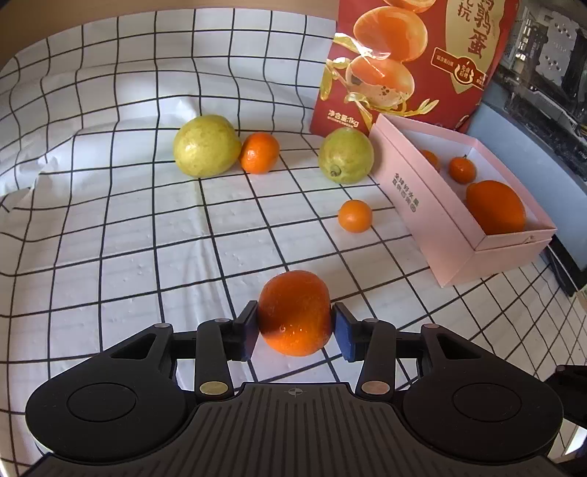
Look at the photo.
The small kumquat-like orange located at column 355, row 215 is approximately 3.0 cm in width.
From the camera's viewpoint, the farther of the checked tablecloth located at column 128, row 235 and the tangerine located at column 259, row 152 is the tangerine.
